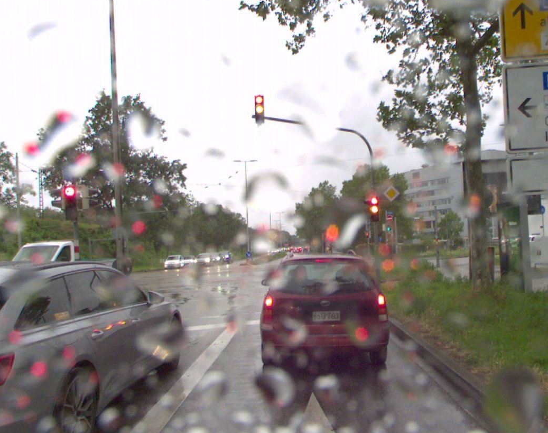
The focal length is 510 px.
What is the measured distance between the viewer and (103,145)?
2475 inches

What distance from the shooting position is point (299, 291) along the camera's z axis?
20.2ft

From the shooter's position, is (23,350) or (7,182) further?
(7,182)

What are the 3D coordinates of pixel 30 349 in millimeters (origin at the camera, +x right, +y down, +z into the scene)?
(-1549, 850, 3319)

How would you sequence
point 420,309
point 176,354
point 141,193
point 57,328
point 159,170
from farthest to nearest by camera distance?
point 159,170
point 141,193
point 420,309
point 176,354
point 57,328

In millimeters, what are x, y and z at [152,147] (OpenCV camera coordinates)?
(-16017, -8936, 70075)

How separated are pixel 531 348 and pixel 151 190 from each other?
2560 inches

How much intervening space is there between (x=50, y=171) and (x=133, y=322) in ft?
220

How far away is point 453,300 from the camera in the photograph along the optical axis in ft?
34.3

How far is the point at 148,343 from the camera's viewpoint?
18.4 feet

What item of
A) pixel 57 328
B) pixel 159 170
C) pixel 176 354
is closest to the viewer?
pixel 57 328

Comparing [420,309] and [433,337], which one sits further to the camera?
[420,309]

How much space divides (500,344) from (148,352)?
4.21 meters

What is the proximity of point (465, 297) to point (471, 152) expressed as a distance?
426 cm

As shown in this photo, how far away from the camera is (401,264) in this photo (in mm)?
22057

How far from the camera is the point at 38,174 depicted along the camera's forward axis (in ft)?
216

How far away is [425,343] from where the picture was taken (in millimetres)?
7085

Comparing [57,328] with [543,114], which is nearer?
[57,328]

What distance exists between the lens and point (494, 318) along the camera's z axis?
8.15 metres

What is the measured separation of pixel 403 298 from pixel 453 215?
483cm

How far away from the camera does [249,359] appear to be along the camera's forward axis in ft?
20.0

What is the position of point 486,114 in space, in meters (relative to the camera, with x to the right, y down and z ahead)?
(2.90, -1.36, 6.93)

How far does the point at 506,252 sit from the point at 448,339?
1480 millimetres
